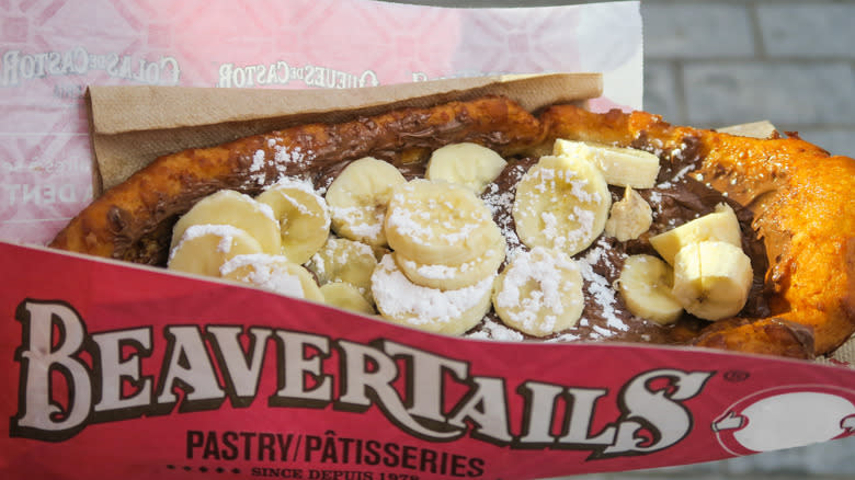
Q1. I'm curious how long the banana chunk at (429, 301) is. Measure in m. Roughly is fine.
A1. 0.03 m

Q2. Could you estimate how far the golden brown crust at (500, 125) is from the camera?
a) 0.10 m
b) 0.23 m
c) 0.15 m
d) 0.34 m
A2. d) 0.34 m

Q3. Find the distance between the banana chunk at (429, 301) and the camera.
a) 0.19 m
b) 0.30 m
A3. b) 0.30 m

